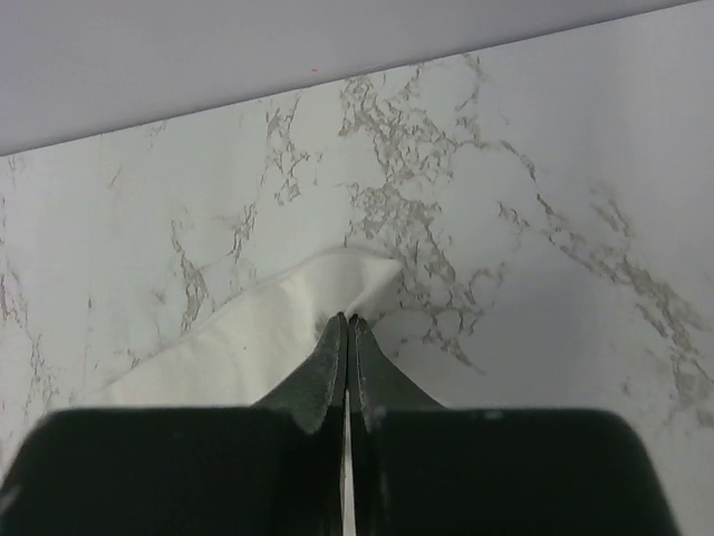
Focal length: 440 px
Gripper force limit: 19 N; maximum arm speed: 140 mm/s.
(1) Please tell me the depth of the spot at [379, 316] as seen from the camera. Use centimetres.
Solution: 16
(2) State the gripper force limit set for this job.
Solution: The gripper force limit is 19 N.
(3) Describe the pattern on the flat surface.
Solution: The surface is white with irregular gray-brown veins, like marble.
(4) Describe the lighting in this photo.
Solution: The lighting is dim and soft, with a grayish cast and no harsh shadows.
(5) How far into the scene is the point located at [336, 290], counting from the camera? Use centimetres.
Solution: 16
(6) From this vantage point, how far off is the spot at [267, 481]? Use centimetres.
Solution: 3
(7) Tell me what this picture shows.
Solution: Dark gripper fingers are closed at the edge of a piece of white fabric on a marble-patterned surface.
